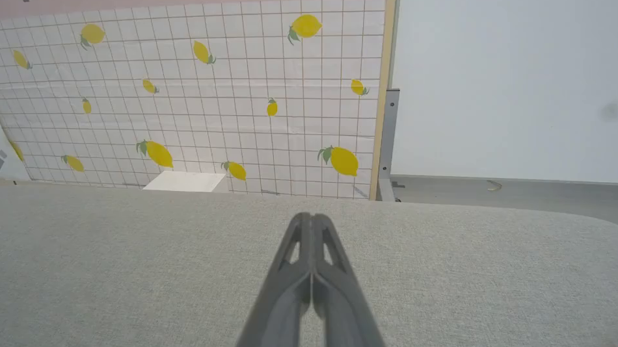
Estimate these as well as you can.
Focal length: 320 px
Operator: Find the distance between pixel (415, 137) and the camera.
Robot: 110.2 centimetres.
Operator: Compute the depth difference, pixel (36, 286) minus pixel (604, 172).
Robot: Looks like -77.9 centimetres.
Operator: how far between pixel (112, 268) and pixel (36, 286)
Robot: Just about 7.1 centimetres.
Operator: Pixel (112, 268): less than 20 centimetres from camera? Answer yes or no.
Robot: no
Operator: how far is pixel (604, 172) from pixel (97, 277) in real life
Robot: Approximately 143.7 centimetres.
